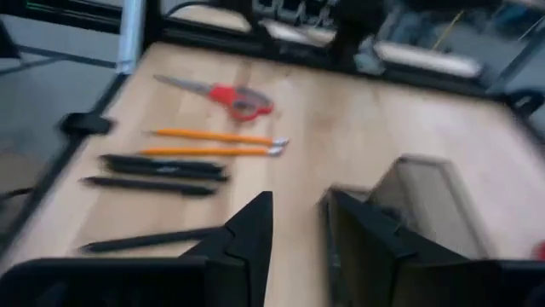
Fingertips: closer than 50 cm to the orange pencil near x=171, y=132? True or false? true
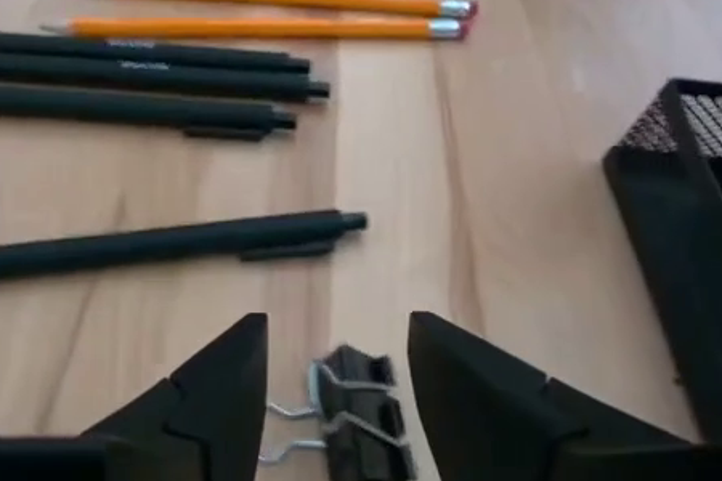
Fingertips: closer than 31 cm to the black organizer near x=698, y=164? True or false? true
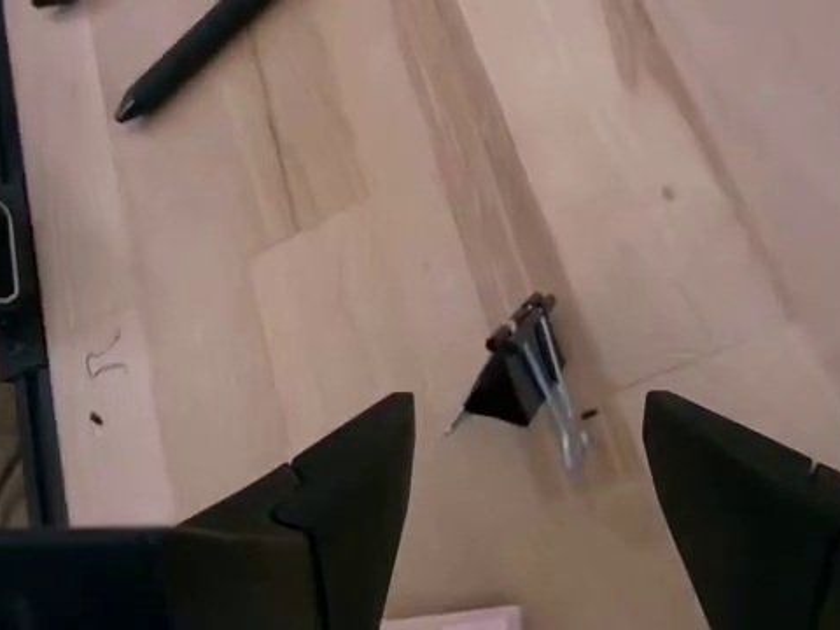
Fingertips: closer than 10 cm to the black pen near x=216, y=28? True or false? false
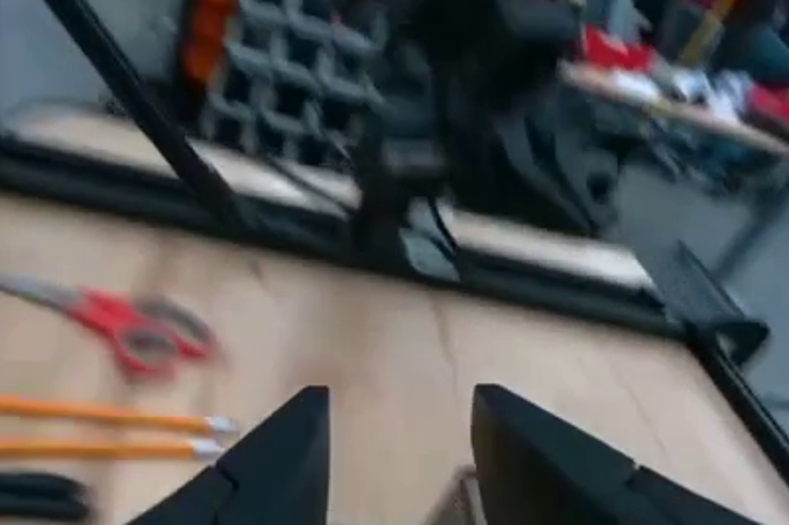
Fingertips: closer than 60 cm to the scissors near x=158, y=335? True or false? true
